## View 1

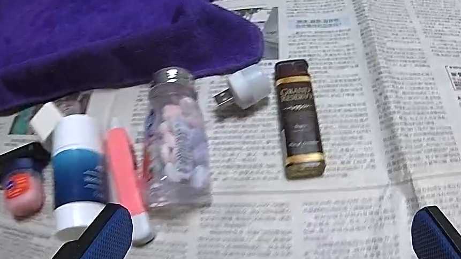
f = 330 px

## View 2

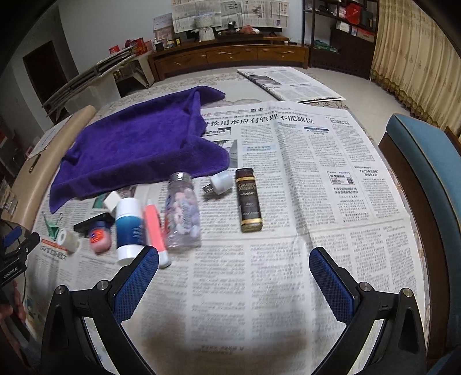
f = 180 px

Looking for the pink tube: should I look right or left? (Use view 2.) Left
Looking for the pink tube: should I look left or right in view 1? Left
